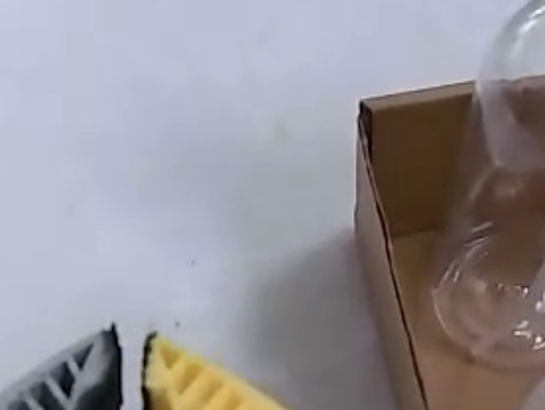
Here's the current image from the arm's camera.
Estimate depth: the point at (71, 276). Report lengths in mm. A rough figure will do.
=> 248 mm.
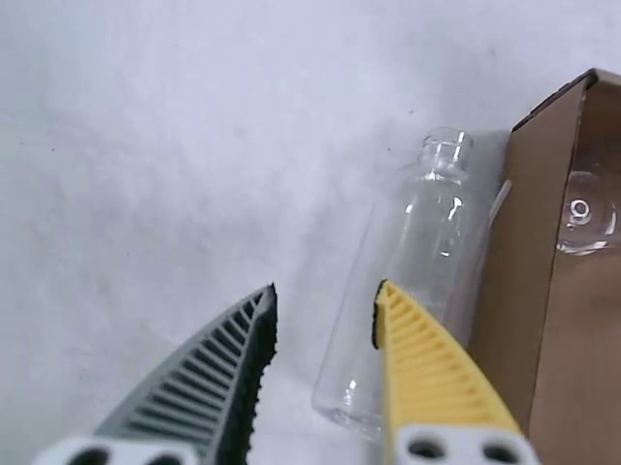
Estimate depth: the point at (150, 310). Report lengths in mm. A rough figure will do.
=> 169 mm.
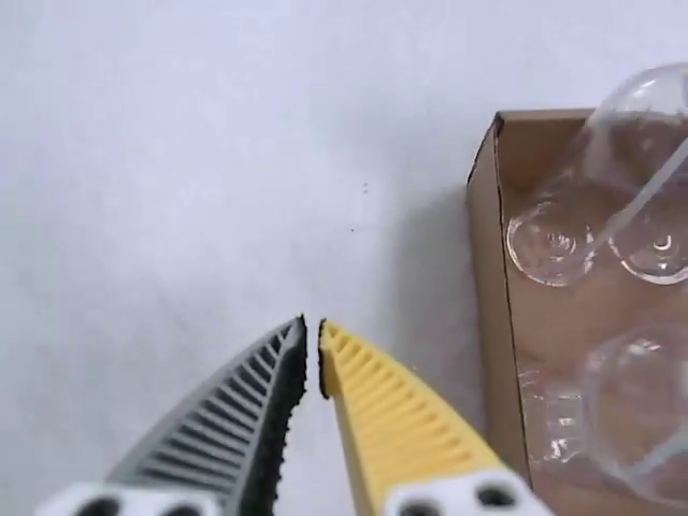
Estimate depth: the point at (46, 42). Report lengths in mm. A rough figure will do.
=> 252 mm.
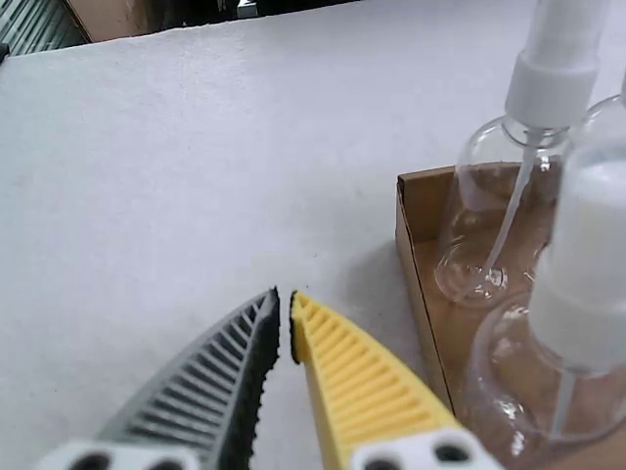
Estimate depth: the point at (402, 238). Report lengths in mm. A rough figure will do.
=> 213 mm.
